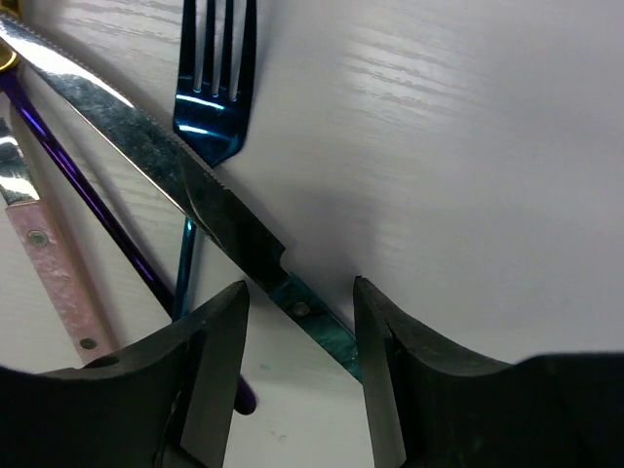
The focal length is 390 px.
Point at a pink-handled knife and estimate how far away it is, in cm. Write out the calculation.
Location: (29, 214)
Endpoints: (26, 249), (60, 232)
Apparent size = √((60 - 26)² + (249 - 232)²) = 38 px
Actual size ≈ 1.3 cm
Depth = focal length × actual size / apparent size = 390 × 1.3 / 38 = 13.3 cm
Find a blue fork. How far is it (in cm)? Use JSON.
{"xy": [213, 109], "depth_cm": 12.3}
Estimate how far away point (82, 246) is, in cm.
14.1
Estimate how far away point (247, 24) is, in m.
0.11
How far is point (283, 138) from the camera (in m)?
0.13
